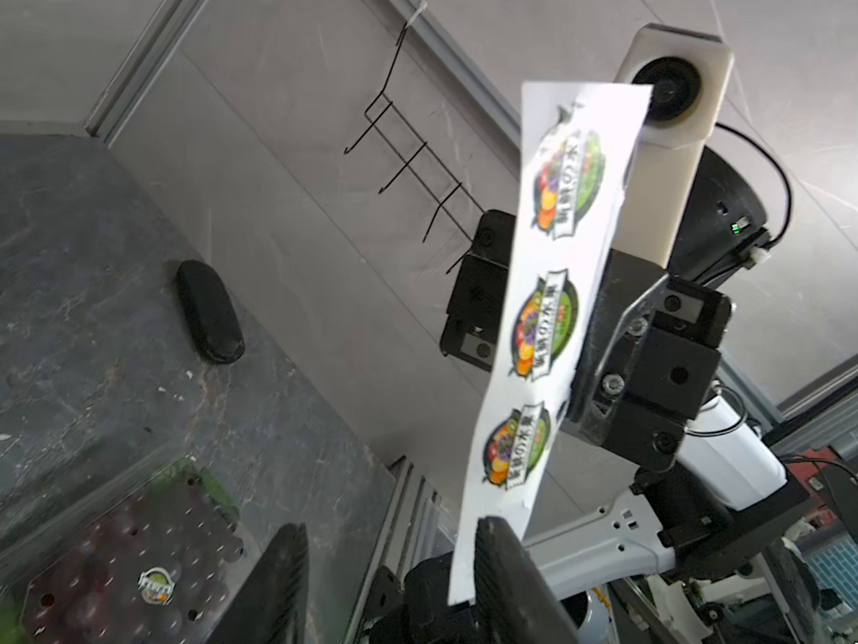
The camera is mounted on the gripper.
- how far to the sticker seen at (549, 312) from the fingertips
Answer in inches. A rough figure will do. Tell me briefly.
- Around 2 inches, I'd say.
